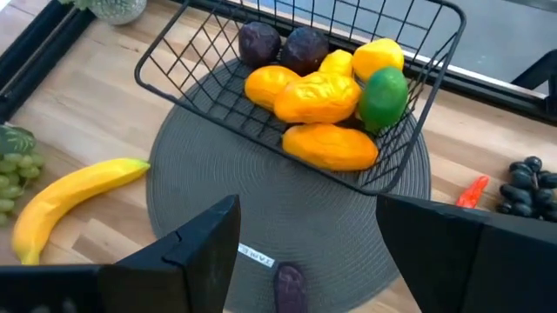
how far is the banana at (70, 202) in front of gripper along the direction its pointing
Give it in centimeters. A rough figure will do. Approx. 22 cm.
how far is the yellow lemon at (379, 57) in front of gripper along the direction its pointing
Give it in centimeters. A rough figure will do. Approx. 25 cm.
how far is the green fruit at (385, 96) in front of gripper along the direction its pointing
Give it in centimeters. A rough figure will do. Approx. 20 cm.
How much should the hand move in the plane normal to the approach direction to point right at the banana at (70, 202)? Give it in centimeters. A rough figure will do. The gripper should go 29 cm to the left and 13 cm down.
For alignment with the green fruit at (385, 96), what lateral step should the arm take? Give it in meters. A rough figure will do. Probably 0.10 m to the right.
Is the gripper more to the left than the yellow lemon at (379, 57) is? yes
